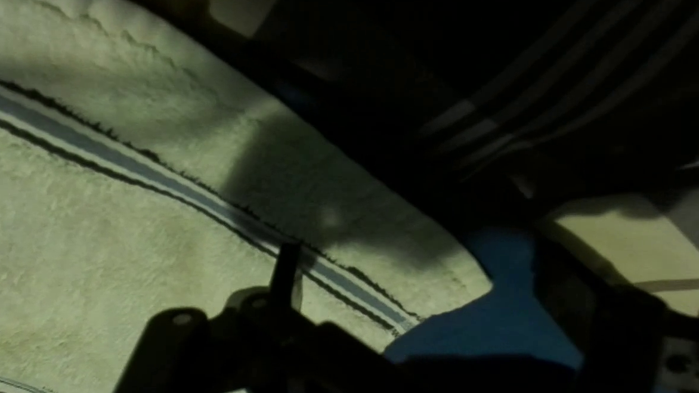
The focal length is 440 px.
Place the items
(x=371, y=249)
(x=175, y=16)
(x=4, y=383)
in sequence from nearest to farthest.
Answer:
1. (x=175, y=16)
2. (x=371, y=249)
3. (x=4, y=383)

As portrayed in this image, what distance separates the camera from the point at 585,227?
0.160 m

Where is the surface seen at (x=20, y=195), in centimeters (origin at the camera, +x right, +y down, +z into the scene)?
(-11.4, 0.0, 14.9)

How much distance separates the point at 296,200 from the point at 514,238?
0.081 meters

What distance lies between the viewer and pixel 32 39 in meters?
0.111

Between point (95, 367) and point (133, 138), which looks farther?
point (95, 367)

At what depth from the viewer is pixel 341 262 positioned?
6.55 inches

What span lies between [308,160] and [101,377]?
186mm

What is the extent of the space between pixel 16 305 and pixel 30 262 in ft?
0.125

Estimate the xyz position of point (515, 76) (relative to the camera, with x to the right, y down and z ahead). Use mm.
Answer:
(45, -33, 119)

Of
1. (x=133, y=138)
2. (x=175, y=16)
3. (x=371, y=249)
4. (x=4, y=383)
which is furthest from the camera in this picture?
(x=4, y=383)

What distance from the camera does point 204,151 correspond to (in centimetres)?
13.7

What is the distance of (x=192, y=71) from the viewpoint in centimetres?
12.0

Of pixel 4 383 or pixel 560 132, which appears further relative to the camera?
pixel 4 383

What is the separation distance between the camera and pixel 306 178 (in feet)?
0.472

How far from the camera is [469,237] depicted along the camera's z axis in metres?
0.164

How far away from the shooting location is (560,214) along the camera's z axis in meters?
0.157

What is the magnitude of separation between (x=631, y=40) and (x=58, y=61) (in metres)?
0.149

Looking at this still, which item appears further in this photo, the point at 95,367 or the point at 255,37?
the point at 95,367

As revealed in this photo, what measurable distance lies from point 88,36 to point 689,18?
14.8 centimetres

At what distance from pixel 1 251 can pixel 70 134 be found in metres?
0.079

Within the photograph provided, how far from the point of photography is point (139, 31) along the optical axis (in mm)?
111

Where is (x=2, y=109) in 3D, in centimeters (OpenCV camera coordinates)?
(-10.1, -2.5, 12.6)
